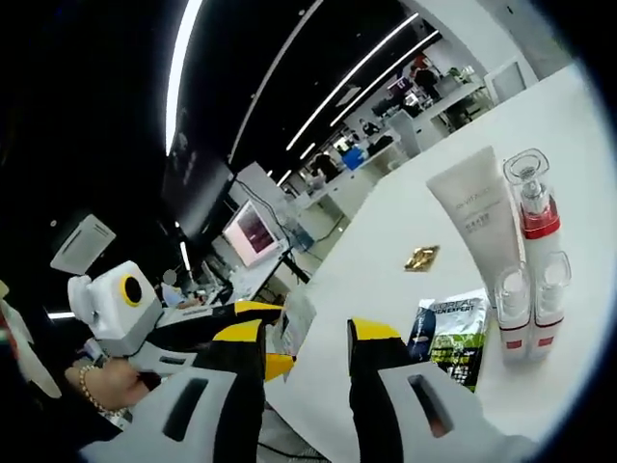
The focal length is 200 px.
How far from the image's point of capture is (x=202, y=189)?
70.4cm

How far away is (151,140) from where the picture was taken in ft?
5.887

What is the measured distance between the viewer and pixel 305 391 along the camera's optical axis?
0.913 feet

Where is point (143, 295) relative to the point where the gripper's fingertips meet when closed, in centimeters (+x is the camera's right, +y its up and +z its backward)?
(-15.4, 0.0, -0.4)

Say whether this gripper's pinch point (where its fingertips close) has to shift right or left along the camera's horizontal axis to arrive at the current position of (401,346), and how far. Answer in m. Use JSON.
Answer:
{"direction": "right", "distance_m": 0.030}

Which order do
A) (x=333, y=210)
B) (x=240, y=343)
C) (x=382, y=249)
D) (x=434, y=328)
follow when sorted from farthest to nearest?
(x=333, y=210) > (x=382, y=249) > (x=434, y=328) > (x=240, y=343)

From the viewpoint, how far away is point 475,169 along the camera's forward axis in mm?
96

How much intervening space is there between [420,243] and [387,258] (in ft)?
0.306

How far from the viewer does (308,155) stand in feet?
17.198

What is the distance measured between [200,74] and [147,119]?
31.93 inches

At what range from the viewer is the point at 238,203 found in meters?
0.898

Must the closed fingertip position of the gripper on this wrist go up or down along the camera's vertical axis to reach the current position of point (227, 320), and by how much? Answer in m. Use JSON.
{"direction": "down", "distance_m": 0.026}

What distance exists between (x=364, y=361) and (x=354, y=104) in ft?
19.425

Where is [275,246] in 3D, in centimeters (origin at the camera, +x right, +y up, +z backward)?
(-11.6, -5.4, -77.9)

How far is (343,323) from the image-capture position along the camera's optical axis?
380mm

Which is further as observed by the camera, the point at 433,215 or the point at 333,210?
the point at 333,210

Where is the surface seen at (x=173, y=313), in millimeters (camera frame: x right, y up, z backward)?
(-134, -82, -164)

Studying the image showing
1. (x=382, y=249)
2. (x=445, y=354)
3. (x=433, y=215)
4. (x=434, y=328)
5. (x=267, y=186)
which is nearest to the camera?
(x=445, y=354)

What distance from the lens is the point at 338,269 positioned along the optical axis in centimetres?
61.2

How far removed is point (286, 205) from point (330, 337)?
3731 mm

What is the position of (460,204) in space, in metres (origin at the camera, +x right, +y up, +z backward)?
(0.111, 0.020, -0.115)

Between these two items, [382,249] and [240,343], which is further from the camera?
[382,249]

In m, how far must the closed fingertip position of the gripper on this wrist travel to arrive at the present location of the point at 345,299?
0.347

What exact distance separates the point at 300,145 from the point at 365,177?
322.7 centimetres

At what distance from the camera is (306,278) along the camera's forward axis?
953 millimetres

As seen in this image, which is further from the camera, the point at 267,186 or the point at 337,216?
the point at 267,186

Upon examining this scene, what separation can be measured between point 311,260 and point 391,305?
3195 millimetres
